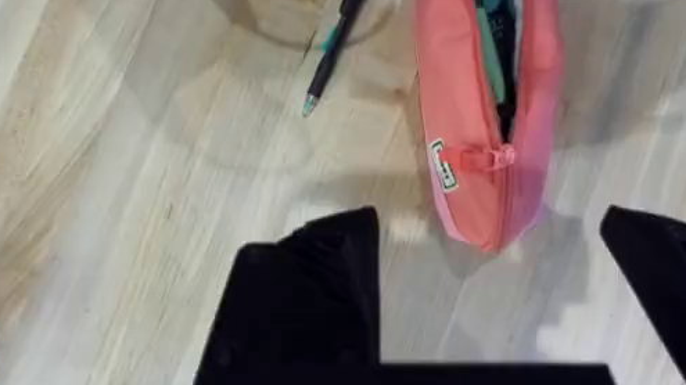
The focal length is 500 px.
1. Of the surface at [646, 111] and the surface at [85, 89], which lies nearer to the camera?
surface at [646, 111]
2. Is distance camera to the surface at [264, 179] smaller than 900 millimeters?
yes
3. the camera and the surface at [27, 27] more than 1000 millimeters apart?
no
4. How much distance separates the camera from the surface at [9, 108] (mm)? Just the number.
445
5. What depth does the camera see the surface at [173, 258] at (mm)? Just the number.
415
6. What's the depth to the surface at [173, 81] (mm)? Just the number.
428
